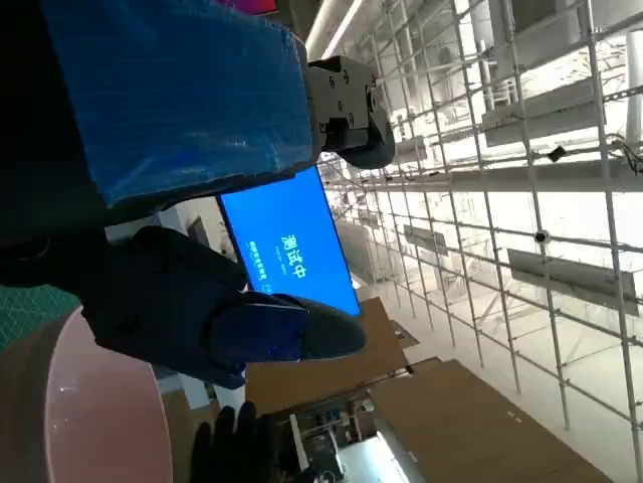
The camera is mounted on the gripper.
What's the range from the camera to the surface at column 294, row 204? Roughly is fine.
135 centimeters
